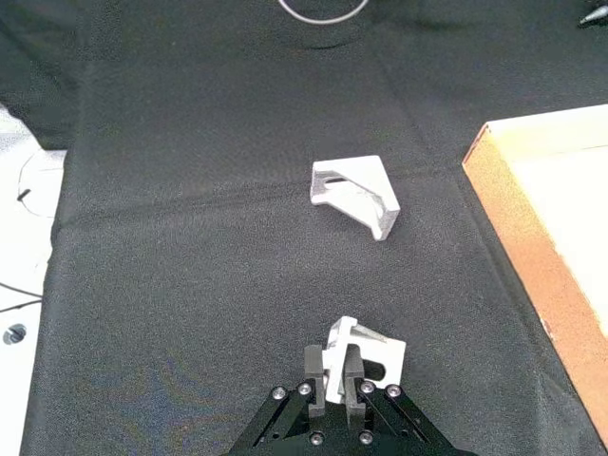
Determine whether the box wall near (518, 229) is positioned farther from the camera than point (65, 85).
no

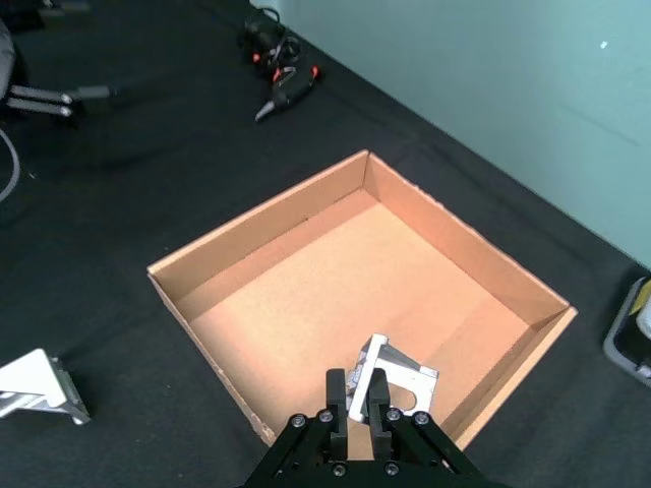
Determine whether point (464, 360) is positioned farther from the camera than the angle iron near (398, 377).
yes

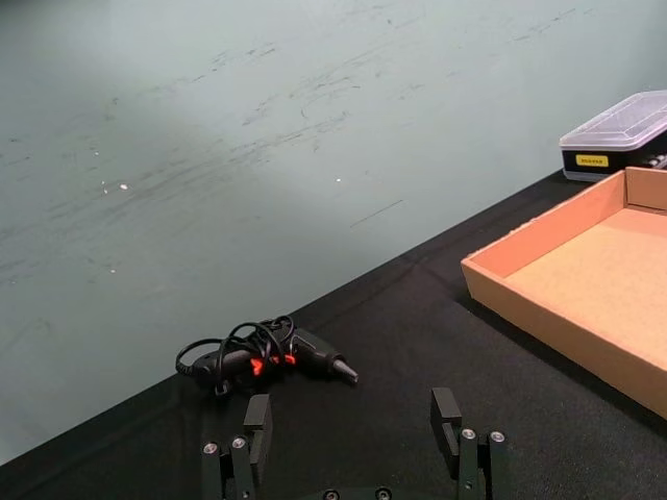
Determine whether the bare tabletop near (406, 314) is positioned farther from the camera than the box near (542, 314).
yes

